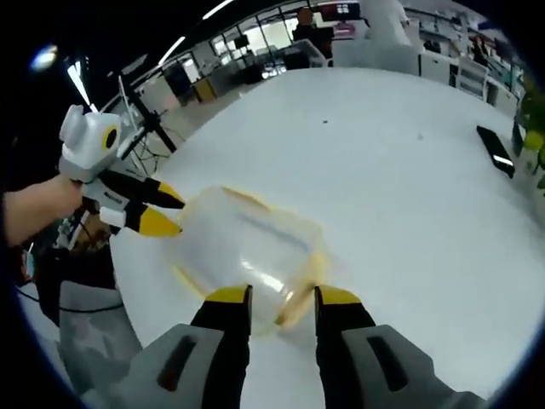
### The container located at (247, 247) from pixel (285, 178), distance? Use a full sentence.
Measured in 3D, the distance from the container located at (247, 247) to pixel (285, 178) is 126 mm.

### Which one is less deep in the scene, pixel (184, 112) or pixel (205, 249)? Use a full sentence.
Looking at pixel (184, 112) and pixel (205, 249), what sits nearer the lens is pixel (205, 249).

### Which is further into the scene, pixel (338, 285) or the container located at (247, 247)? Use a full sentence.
Seen from the camera, of pixel (338, 285) and the container located at (247, 247) the further one is the container located at (247, 247).

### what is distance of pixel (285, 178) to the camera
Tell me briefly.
Measured from the camera, pixel (285, 178) is 291 mm away.

